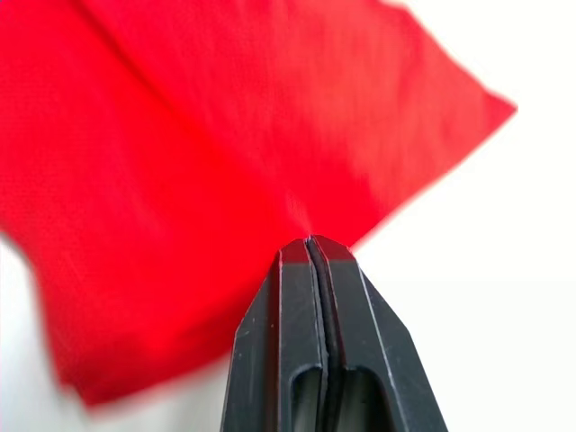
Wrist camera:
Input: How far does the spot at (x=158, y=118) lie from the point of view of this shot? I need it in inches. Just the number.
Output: 5
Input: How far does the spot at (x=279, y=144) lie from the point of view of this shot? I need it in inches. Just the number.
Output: 5
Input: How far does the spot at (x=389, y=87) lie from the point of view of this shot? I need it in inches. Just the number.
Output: 6
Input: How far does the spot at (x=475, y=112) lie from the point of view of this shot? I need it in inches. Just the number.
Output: 7
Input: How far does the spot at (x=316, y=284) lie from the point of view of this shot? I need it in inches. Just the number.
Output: 3
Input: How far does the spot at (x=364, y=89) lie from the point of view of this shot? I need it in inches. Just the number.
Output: 6
